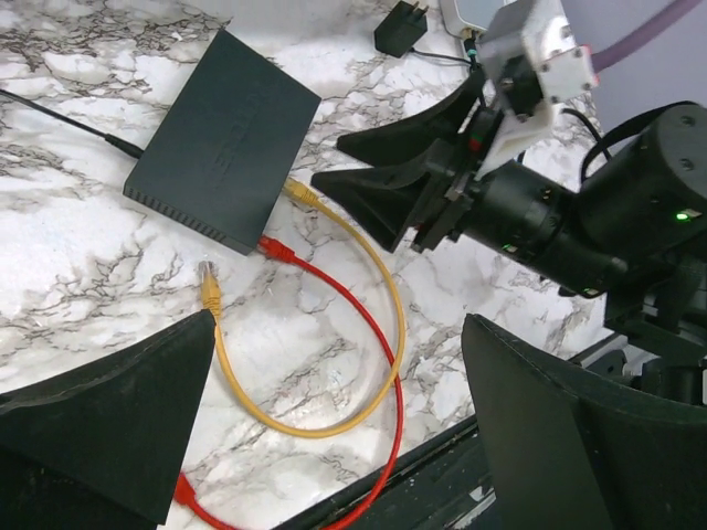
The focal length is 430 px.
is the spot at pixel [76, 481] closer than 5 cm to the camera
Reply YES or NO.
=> NO
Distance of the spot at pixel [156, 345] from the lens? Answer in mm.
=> ~110 mm
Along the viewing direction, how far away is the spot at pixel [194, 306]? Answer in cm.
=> ~32.2 cm
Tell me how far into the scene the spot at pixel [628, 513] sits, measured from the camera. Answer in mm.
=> ~62 mm
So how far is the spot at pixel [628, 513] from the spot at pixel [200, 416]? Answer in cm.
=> ~29.9 cm
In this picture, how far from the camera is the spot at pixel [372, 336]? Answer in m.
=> ~0.398 m
